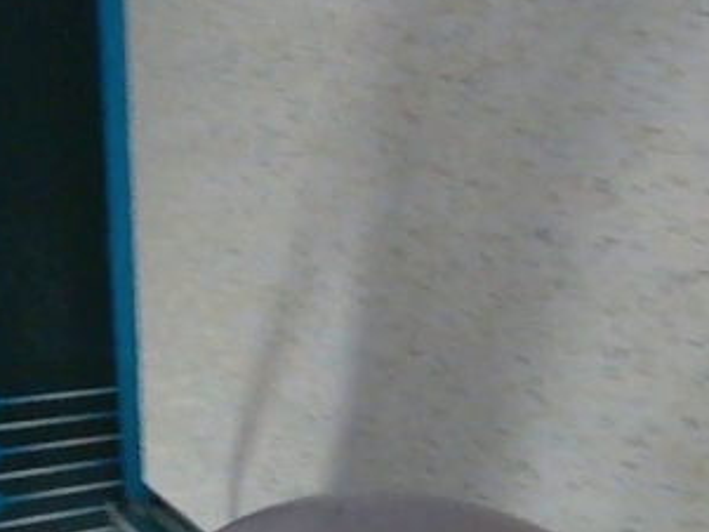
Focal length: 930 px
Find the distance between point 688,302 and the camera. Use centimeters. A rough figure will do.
24 cm
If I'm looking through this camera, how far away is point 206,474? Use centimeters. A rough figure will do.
53 cm
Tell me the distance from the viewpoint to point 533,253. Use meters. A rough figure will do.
0.29 m
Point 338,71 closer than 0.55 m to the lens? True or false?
true
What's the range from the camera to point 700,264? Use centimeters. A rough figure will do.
23 cm
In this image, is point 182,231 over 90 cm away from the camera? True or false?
false
